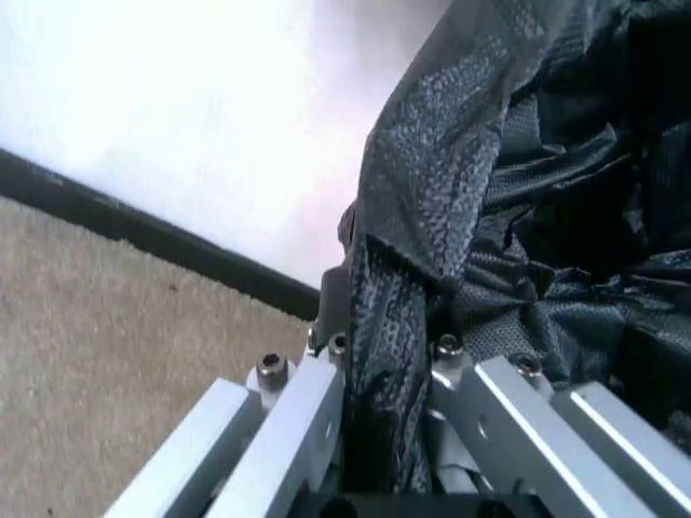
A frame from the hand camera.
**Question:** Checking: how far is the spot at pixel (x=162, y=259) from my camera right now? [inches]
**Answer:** About 18.9 in.

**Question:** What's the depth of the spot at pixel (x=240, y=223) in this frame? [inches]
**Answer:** About 17.8 in.

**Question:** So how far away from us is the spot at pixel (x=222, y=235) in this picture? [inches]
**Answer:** About 18.3 in.

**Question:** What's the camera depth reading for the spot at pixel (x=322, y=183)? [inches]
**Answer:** About 16.3 in.

